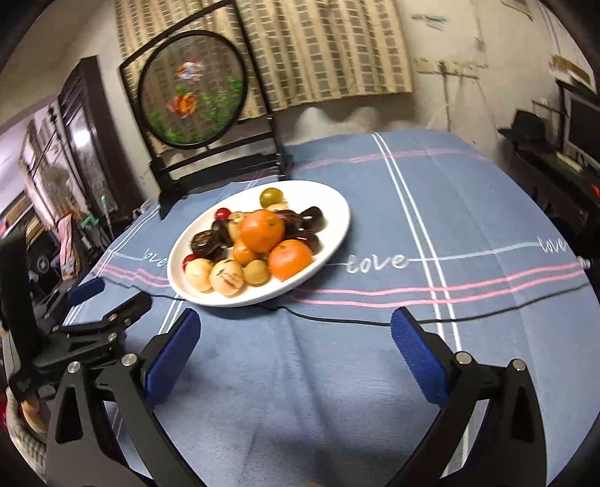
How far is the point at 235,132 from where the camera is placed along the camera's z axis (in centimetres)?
108.9

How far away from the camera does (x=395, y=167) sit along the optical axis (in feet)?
1.21

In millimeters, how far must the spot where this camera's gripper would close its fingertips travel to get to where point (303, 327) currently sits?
83

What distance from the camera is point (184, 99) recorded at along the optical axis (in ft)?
1.32

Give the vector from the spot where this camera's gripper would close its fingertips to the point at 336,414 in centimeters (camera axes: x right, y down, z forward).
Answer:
(2.7, 8.6, 0.2)

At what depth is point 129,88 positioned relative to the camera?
369mm

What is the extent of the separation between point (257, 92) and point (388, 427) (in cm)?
104.9

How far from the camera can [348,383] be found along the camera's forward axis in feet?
0.49

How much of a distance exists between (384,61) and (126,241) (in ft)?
3.57

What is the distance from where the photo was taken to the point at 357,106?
0.91 m

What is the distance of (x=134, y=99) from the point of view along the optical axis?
395 mm

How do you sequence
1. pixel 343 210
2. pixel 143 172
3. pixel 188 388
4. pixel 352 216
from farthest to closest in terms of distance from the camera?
pixel 143 172 > pixel 352 216 > pixel 343 210 > pixel 188 388

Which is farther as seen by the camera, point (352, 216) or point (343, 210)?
point (352, 216)

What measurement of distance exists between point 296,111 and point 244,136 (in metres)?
0.31

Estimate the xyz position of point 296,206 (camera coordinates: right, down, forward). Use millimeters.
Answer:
(-2, -59, 357)

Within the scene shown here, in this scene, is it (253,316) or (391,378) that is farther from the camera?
(253,316)

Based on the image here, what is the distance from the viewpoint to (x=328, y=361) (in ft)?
0.55

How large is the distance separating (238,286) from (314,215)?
12.7 cm

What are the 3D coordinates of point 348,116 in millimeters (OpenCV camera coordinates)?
(242, -607, 953)

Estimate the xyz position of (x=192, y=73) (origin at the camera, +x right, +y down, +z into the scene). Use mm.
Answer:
(-232, -376, 363)

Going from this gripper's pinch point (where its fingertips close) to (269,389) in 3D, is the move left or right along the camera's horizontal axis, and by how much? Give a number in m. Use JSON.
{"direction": "left", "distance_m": 0.024}

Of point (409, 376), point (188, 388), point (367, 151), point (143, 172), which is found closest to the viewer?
point (409, 376)

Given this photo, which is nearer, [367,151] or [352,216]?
[352,216]

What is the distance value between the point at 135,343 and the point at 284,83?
104.0 cm

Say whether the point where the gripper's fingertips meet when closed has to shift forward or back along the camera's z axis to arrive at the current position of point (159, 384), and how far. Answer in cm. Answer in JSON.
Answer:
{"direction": "back", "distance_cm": 6.9}

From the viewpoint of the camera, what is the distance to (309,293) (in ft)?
0.76

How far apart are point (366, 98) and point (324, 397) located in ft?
3.66
